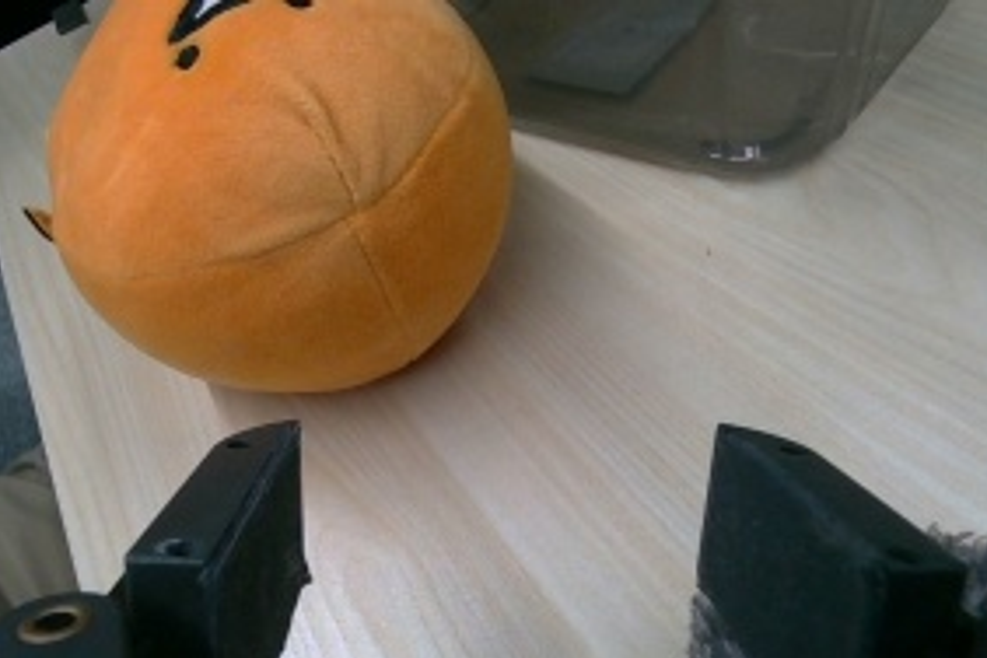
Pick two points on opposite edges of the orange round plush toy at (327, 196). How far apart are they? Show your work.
Actual span: about 11.1 cm
Endpoints: (54, 196), (509, 196)
Span in the image = 509 - 54 = 455 px
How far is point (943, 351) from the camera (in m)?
0.183
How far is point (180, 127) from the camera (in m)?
0.160
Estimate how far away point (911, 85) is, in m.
0.239
